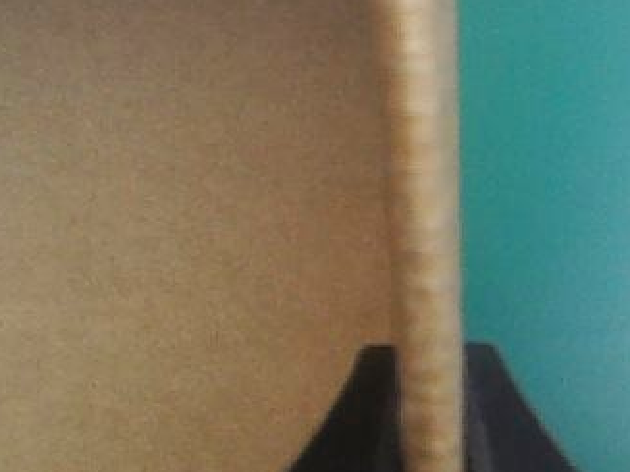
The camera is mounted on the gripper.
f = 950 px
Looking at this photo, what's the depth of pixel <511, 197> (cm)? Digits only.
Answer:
44.7
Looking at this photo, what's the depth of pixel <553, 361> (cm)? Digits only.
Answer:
40.6
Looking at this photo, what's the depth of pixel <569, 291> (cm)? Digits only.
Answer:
41.6
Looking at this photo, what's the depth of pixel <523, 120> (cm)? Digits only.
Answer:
46.1
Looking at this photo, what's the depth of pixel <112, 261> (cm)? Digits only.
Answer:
21.9
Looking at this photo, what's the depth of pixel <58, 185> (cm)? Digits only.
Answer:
22.2
